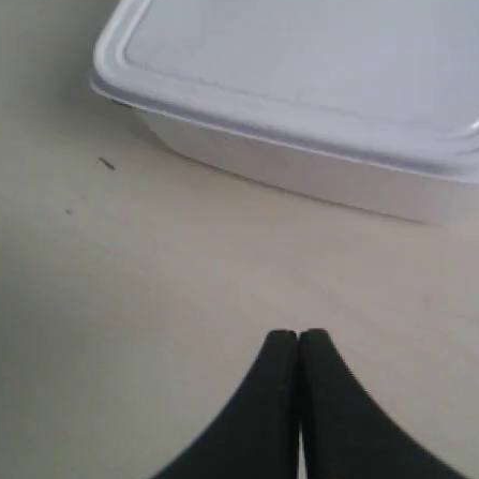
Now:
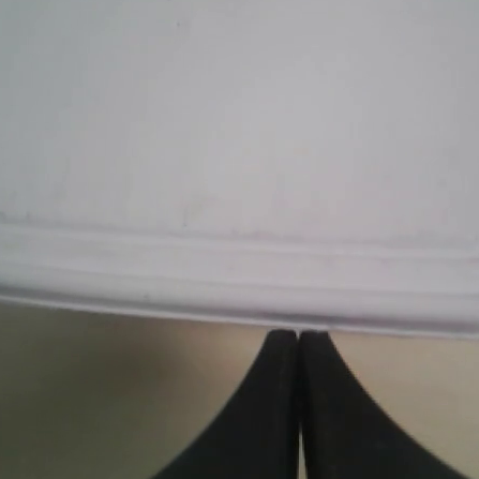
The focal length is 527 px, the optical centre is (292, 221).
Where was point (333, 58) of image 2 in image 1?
out of view
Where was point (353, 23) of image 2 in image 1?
out of view
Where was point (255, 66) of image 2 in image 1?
out of view
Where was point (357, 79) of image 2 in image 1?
out of view
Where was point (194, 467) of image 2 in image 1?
on the gripper
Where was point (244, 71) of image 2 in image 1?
out of view
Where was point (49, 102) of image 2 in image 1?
out of view
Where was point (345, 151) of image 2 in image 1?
out of view
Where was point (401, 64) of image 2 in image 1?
out of view
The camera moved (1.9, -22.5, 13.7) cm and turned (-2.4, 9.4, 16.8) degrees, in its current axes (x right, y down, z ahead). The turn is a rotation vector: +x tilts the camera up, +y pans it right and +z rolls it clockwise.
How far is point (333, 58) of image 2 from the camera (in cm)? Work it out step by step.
Same point in image 1: out of view, so can't triangulate
Depth ≈ 17.0 cm
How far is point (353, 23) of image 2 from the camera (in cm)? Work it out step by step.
Same point in image 1: out of view, so can't triangulate
Depth ≈ 17.3 cm
